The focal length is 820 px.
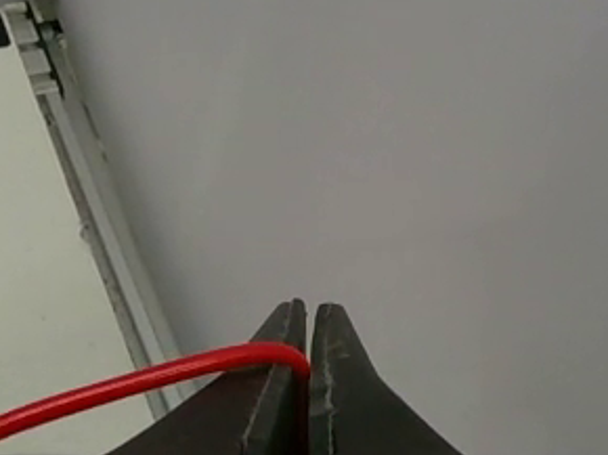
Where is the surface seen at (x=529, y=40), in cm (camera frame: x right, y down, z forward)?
(6.1, -5.0, 21.9)

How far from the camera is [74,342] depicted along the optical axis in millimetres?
496

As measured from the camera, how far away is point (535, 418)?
0.26 metres

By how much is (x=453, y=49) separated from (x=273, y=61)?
11.7cm

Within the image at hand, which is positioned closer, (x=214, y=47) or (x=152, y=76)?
(x=214, y=47)

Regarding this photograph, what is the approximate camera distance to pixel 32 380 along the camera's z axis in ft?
1.57

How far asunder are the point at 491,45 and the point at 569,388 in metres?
0.10

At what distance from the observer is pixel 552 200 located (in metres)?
0.23

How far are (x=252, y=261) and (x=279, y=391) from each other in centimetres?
31.7

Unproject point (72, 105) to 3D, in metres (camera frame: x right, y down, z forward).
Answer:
(-0.166, -0.087, 0.598)

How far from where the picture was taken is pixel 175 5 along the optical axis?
0.43 meters

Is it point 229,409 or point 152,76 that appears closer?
point 229,409

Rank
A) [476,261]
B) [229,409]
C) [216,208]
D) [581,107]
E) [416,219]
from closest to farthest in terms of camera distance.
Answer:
1. [229,409]
2. [581,107]
3. [476,261]
4. [416,219]
5. [216,208]

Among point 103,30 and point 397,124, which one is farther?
point 103,30

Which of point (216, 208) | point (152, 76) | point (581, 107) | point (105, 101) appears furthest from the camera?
point (105, 101)

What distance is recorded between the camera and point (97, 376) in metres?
0.49

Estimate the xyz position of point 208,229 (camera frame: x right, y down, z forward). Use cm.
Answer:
(-5.3, 0.1, 46.2)

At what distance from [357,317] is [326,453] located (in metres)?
0.26

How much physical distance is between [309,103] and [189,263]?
0.640 ft

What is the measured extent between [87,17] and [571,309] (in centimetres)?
43.8

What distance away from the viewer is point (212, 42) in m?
0.40

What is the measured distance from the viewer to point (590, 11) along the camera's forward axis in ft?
0.65

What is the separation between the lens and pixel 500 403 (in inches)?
10.58
